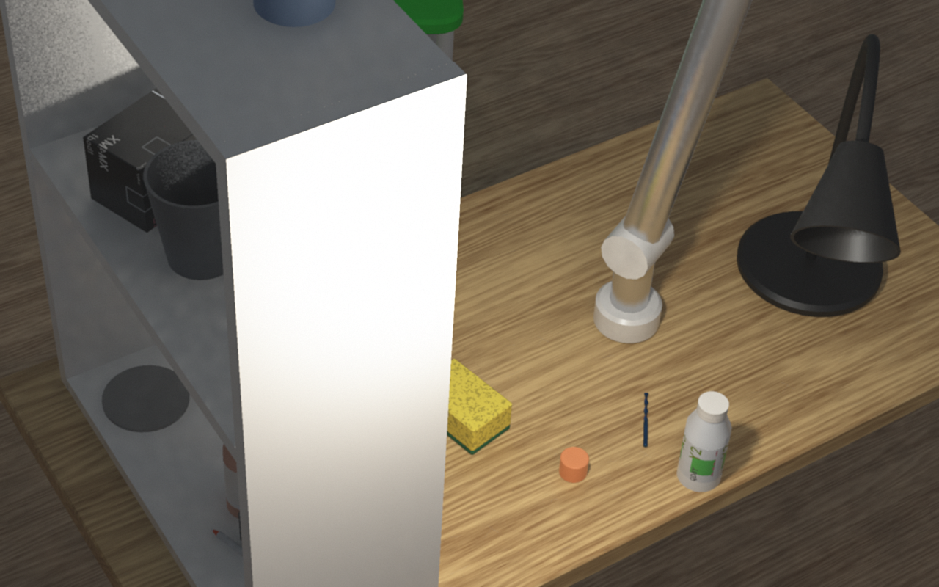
how far away is the coaster at pixel [145, 398] from the camera in this shot
(in feet) Digits only.
6.2
How far from the camera would you say the point at [700, 435] is? (in feet) Digits only.
6.0
please estimate depth for the cylinder at pixel [574, 464]
(in feet) Digits only.
6.1
What's farther from the viewpoint: the point at [424, 508] or the point at [293, 348]?
point at [424, 508]
